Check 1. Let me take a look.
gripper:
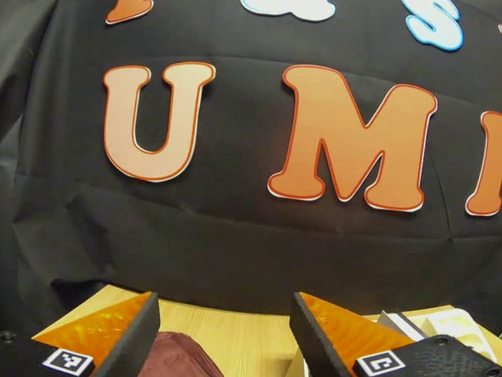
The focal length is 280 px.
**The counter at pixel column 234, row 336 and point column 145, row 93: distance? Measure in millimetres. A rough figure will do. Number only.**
680

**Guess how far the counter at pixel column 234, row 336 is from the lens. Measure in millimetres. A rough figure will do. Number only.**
567

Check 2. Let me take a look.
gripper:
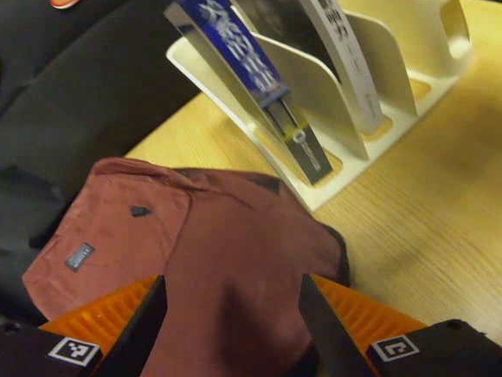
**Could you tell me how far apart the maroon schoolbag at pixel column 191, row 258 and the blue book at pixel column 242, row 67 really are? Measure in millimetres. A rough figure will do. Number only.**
195

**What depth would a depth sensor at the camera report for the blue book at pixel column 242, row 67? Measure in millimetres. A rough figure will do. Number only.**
175

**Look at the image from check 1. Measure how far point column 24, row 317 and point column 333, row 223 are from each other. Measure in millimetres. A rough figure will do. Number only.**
911

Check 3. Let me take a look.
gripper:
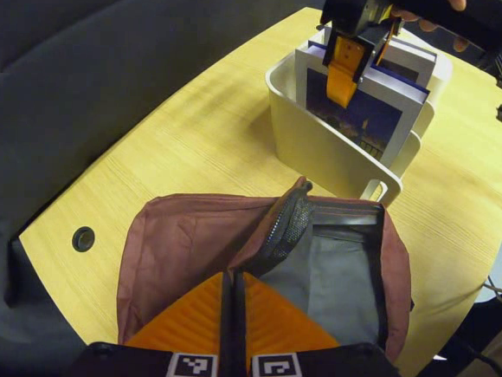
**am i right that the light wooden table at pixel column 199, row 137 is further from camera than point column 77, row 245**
yes

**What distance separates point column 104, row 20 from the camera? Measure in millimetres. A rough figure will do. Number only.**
295

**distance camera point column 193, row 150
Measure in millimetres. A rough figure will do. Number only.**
518

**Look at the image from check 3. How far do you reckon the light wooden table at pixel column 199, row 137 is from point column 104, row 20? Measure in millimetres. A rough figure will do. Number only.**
309

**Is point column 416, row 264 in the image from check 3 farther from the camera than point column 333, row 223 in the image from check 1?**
no

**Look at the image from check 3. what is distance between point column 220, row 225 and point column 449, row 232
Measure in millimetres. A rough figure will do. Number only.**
403

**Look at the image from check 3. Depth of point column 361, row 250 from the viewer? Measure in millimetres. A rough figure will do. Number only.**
355

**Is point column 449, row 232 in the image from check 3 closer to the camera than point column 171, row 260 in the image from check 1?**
yes

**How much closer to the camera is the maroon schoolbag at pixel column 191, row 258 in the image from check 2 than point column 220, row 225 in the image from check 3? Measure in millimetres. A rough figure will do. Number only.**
126

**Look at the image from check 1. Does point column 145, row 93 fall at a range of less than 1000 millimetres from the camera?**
yes

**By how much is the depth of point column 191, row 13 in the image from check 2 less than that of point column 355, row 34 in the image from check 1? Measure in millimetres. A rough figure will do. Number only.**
385

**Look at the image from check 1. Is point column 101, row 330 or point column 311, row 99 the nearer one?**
point column 101, row 330

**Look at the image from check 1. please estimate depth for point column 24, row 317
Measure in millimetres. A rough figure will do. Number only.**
518

